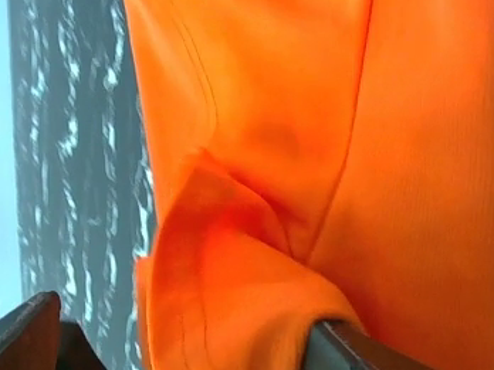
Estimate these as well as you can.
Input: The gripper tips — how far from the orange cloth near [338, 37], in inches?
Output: ~3.3 inches.
